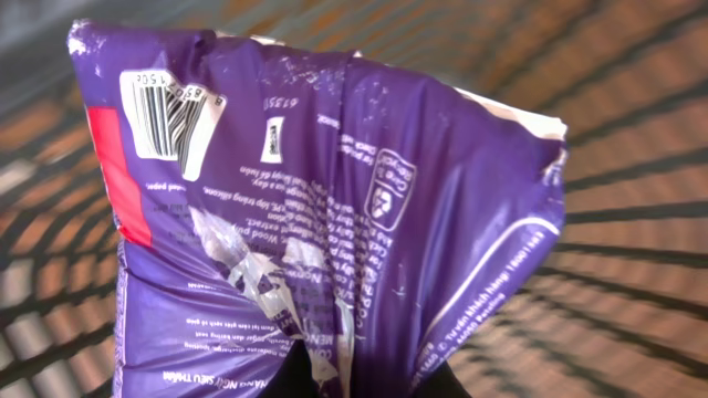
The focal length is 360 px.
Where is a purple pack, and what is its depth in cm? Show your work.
Pixel: (335, 191)
Opposite edges: (114, 209), (563, 211)
Size in the image = sqrt((563 - 114)^2 + (211 - 209)^2) = 449 px
Actual size ≈ 11.3 cm
Depth = focal length * actual size / size in the image = 360 * 11.3 / 449 = 9.1 cm
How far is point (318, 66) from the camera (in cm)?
8.9
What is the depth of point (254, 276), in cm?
8.9
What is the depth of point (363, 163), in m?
0.084
